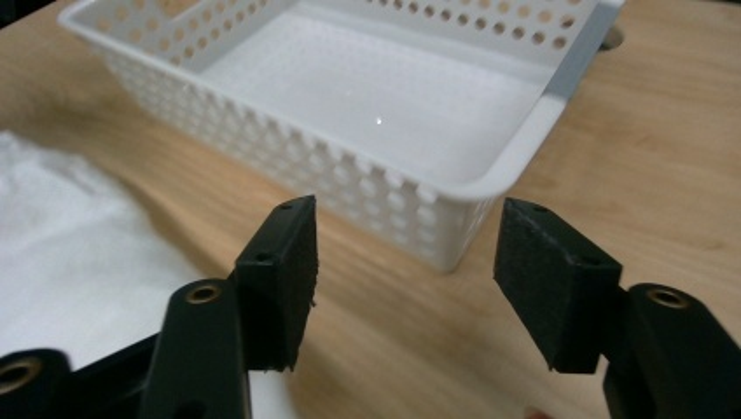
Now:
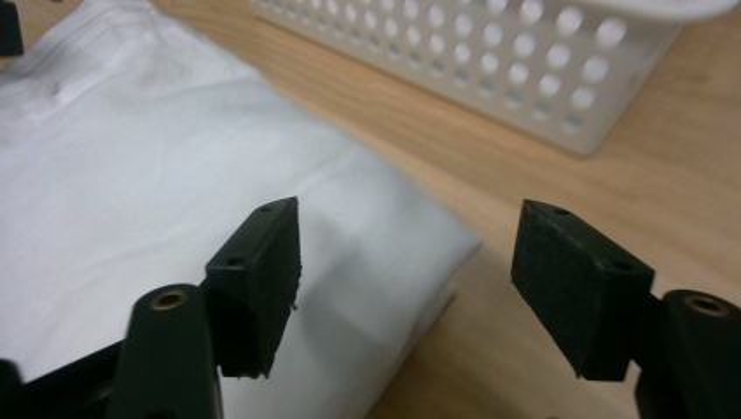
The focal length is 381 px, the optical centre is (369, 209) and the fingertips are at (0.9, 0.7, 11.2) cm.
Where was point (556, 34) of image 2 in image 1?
[388, 185]
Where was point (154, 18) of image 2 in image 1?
[13, 154]
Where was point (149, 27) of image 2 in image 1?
[4, 168]
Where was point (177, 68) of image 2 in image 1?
[29, 217]
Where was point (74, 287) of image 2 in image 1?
out of view
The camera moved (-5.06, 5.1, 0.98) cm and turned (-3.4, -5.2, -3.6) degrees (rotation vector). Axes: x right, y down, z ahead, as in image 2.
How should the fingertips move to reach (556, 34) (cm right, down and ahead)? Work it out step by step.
Same point in image 1: (388, 185)
Lens distortion: small
Corrected for the turn = (388, 185) rotated by (3.4, 5.2, 3.6) degrees = (425, 164)
Parallax in x = 425 - 556 = -131 px
Pixels from centre = 425 - 369 = 56 px
Depth = (focal length * move right - pixels from centre * move ahead) / parallax = (381 * (-5.06) - 56 * 0.98) / (-131) = (-1927.86 - 54.88) / (-131) = -1982.74 / (-131) = 15.1 cm
Right of the camera = (x - centre x) * depth / focal length = (556 - 369) * 15.1 / 381 = 7.4 cm
Down from the camera = (y - centre y) * depth / focal length = (34 - 209) * 15.1 / 381 = -6.9 cm
Offset = (right, down, depth) - fingertips = (7.4, -6.9, 15.1) - (0.9, 0.7, 11.2) = (6.5, -7.6, 3.9) cm
Between the fingers? no
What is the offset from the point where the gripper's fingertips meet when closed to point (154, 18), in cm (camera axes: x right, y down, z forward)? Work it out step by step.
Same point in image 1: (13, 154)
Lens distortion: small
Corrected for the turn = (13, 154) rotated by (3.4, 5.2, 3.6) degrees = (74, 116)
Parallax in y = 116 - 18 = 98 px
Pixels from centre = 116 - 209 = -93 px
Depth = (focal length * move down - pixels from centre * move ahead) / parallax = (381 * 5.1 - (-93) * 0.98) / 98 = (1943.1 - (-91.14)) / 98 = 2034.24 / 98 = 20.8 cm
Right of the camera ~ -11.9 cm
Down from the camera ~ -10.6 cm
Offset = (right, down, depth) - fingertips = (-11.9, -10.6, 20.8) - (0.9, 0.7, 11.2) = (-12.8, -11.3, 9.6) cm
Between the fingers? no
